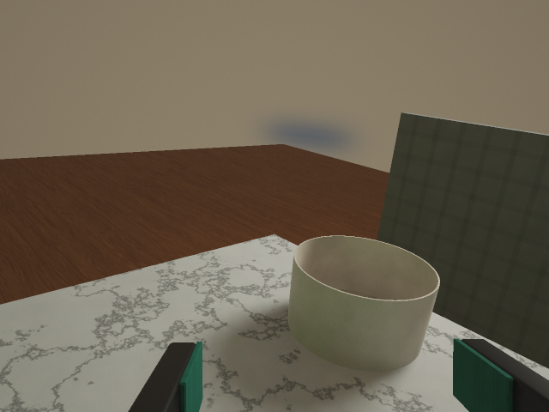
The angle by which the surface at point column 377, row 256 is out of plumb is 1°.
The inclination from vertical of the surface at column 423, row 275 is 1°.
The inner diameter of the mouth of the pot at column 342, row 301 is 102 mm.
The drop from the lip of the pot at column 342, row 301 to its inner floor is 50 mm.
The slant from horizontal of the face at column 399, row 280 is 88°.
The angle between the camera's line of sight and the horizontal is 18°.
